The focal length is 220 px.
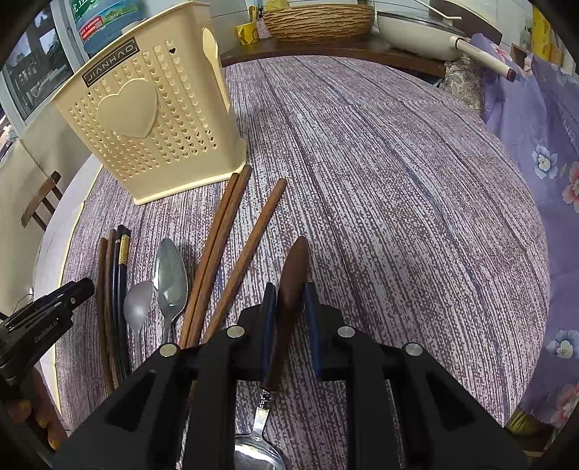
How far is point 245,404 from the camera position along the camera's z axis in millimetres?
97

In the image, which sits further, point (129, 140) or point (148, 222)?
point (148, 222)

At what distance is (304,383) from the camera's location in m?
0.101

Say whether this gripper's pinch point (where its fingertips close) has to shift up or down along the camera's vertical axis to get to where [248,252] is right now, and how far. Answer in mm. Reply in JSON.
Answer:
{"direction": "up", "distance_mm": 24}

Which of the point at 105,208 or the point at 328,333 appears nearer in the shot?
the point at 328,333

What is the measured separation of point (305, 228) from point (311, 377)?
9.6 cm

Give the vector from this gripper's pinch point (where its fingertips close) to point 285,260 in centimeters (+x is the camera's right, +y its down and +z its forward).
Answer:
(-0.4, -1.9, 1.3)

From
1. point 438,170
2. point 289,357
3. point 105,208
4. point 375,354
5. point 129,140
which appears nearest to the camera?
point 375,354

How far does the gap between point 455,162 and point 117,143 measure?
0.310m

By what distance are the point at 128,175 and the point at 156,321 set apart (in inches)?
5.36

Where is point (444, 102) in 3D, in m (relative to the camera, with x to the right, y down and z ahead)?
(0.238, -0.202, 0.235)

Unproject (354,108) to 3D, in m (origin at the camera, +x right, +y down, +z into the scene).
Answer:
(0.079, -0.152, 0.232)

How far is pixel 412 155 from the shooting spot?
0.178 metres

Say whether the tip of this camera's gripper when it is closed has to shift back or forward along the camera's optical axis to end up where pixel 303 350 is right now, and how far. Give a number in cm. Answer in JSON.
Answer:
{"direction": "back", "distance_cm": 1.8}

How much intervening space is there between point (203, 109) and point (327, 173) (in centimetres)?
11.0

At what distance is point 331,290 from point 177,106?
0.161 m

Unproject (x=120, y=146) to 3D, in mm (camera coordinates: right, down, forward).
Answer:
(-142, -73, 135)

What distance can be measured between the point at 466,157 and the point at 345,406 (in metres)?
0.249

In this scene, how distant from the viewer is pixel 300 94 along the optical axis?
0.888 ft

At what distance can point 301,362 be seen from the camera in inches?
4.24

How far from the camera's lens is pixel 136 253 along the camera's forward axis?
163 millimetres

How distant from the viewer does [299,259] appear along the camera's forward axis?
131 millimetres

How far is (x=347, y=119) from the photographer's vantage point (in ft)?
0.724

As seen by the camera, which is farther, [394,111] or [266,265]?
[394,111]

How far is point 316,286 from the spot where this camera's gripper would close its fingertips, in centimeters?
1.5

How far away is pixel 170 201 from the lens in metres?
0.190

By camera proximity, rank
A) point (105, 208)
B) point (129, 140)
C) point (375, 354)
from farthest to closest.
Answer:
point (105, 208) → point (129, 140) → point (375, 354)
